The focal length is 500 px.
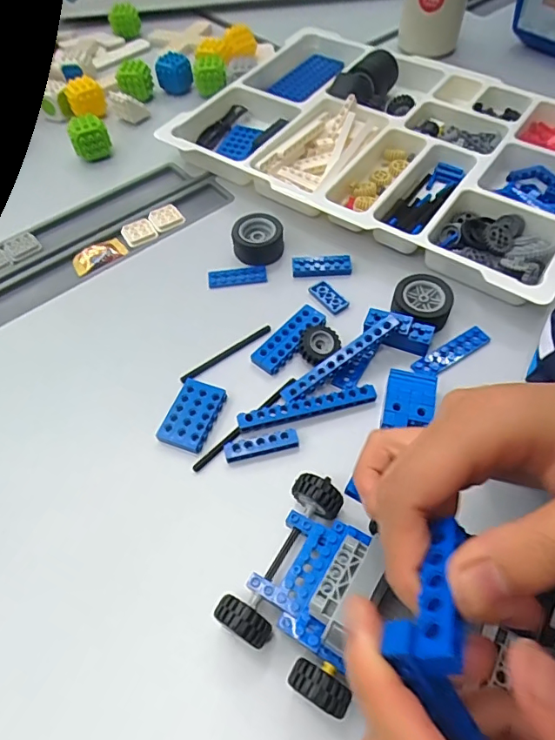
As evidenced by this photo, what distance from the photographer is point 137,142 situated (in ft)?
1.71

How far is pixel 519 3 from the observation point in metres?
0.59

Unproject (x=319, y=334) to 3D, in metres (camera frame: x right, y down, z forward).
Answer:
(0.030, -0.025, 0.356)

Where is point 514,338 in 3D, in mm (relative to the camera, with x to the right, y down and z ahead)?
(174, -23, 364)

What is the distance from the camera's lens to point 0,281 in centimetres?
42.0

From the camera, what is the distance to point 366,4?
2.014ft

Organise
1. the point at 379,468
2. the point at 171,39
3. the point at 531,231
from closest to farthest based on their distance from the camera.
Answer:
the point at 379,468 → the point at 531,231 → the point at 171,39

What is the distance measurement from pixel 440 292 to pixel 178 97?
40.3 cm

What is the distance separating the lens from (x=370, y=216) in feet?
1.31

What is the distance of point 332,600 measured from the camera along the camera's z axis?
0.23 metres

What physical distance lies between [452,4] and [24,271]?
22.20 inches

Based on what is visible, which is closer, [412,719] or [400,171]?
[412,719]

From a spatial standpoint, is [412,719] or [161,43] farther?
[161,43]

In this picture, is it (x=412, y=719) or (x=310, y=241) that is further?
(x=310, y=241)

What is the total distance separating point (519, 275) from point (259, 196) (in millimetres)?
237

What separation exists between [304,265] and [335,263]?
25 millimetres

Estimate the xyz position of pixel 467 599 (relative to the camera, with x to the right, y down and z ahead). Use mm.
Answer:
(52, 62, 135)

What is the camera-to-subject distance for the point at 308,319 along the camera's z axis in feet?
1.23

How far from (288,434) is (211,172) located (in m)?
0.29

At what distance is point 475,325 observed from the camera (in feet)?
1.22

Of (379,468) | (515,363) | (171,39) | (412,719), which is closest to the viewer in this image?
(412,719)

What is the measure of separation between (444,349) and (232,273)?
0.18m

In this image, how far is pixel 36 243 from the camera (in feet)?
1.44
